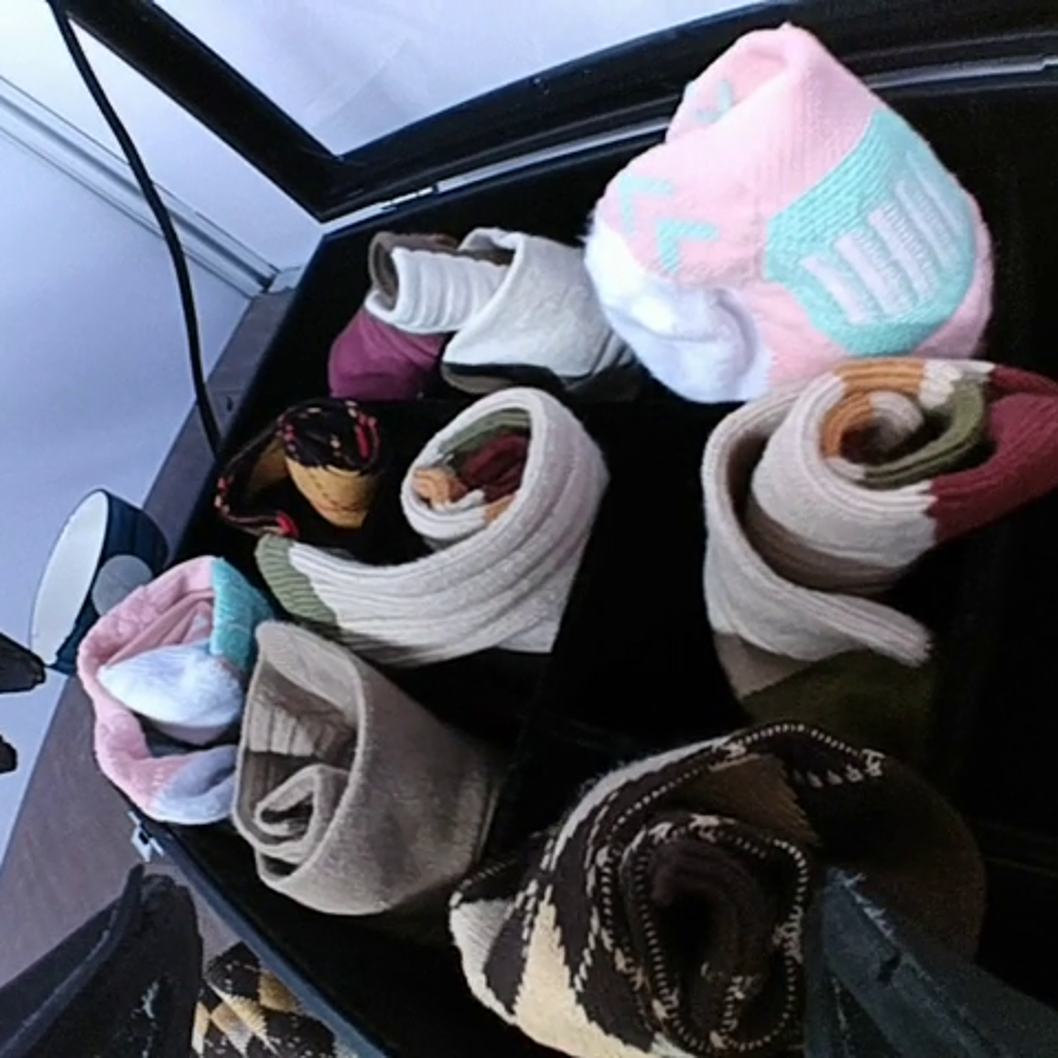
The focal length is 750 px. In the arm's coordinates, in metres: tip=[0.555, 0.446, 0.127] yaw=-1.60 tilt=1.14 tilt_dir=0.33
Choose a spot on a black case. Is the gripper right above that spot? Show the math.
Black case: at (1048, 104)
Spot straight below the gripper: (553, 927)
Gap right in the image ≈ 0.139 m
Gap up in the image ≈ 0.133 m
Image right, in the arm's axes = (cos(yaw), sin(yaw)) = (cos(-1.60), sin(-1.60)) = (-0.029, -1.000)
Image up, in the arm's axes = (-sin(yaw), cos(yaw)) = (1.000, -0.029)
Move = gap right × image right + gap up × image up = 0.139 × (-0.029, -1.000) + 0.133 × (1.000, -0.029) = (0.129, -0.143) m
Target = tip + move = (0.555, 0.446) + (0.129, -0.143) = (0.684, 0.303) m
Distance to move = √(0.129² + (-0.143)²) = 0.193 m
Lined up (within 0.02 m)? 0.193 ≥ 0.02, so no
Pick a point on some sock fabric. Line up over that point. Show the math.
Sock fabric: at (494, 583)
Spot straight below the gripper: (553, 927)
Gap right in the image ≈ -0.016 m
Gap up in the image ≈ 0.070 m
Image right, in the arm's axes = (cos(yaw), sin(yaw)) = (cos(-1.60), sin(-1.60)) = (-0.029, -1.000)
Image up, in the arm's axes = (-sin(yaw), cos(yaw)) = (1.000, -0.029)
Move = gap right × image right + gap up × image up = -0.016 × (-0.029, -1.000) + 0.070 × (1.000, -0.029) = (0.070, 0.014) m
Target = tip + move = (0.555, 0.446) + (0.070, 0.014) = (0.625, 0.460) m
Distance to move = √(0.070² + 0.014²) = 0.071 m
Already lined up (within 0.02 m)? 0.071 ≥ 0.02, so no
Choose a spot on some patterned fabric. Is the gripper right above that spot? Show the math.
Patterned fabric: at (322, 446)
Spot straight below the gripper: (553, 927)
Gap right in the image ≈ -0.079 m
Gap up in the image ≈ 0.141 m
Image right, in the arm's axes = (cos(yaw), sin(yaw)) = (cos(-1.60), sin(-1.60)) = (-0.029, -1.000)
Image up, in the arm's axes = (-sin(yaw), cos(yaw)) = (1.000, -0.029)
Move = gap right × image right + gap up × image up = -0.079 × (-0.029, -1.000) + 0.141 × (1.000, -0.029) = (0.143, 0.075) m
Target = tip + move = (0.555, 0.446) + (0.143, 0.075) = (0.698, 0.521) m
Distance to move = √(0.143² + 0.075²) = 0.161 m
Lined up (within 0.02 m)? 0.161 ≥ 0.02, so no
